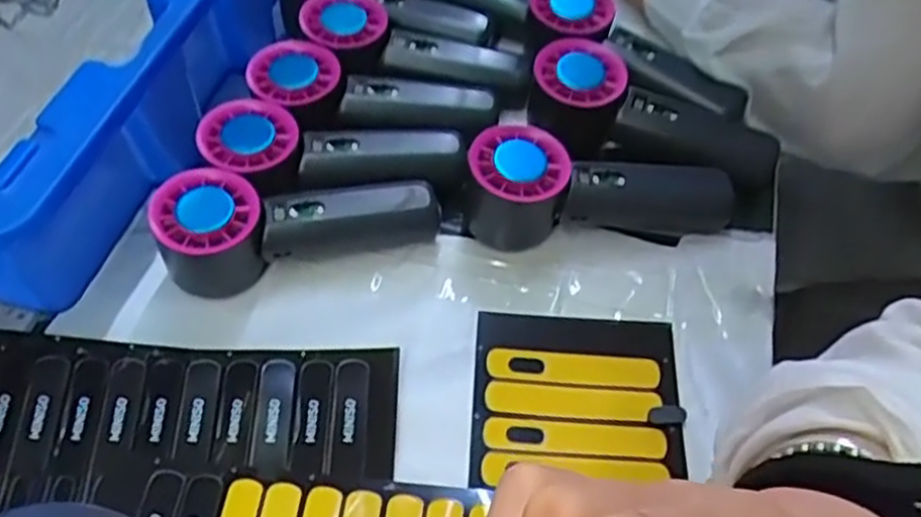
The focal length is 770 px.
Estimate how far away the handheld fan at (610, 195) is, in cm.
46.7
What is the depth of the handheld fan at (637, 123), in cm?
50.4
